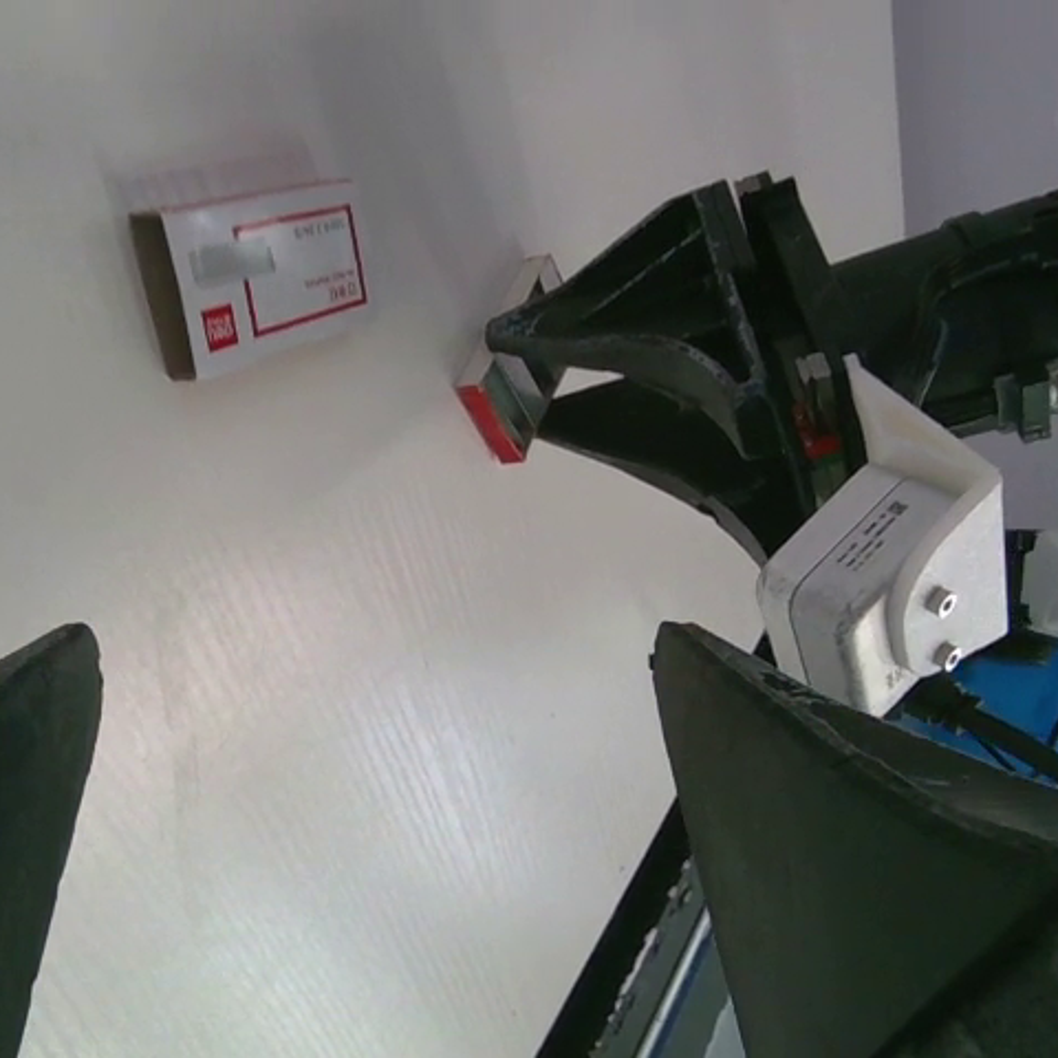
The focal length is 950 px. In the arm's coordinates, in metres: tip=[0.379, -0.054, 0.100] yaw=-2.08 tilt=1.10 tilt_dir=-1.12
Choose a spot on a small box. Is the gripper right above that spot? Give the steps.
Small box: at (254, 274)
Going straight down, the gripper lands at: (61, 598)
Offset right in the picture ~ 0.047 m
Offset up in the picture ~ 0.076 m
Picture right, in the arm's axes = (cos(yaw), sin(yaw)) = (cos(-2.08), sin(-2.08)) = (-0.487, -0.873)
Picture up, in the arm's axes = (-sin(yaw), cos(yaw)) = (0.873, -0.487)
Move = offset right * picture right + offset up * picture up = 0.047 * (-0.487, -0.873) + 0.076 * (0.873, -0.487) = (0.043, -0.078) m
Goal = tip + move = (0.379, -0.054) + (0.043, -0.078) = (0.422, -0.132) m
Distance to move = sqrt(0.043**2 + (-0.078)**2) = 0.089 m
Lined up (within 0.02 m)? 0.089 >= 0.02, so no
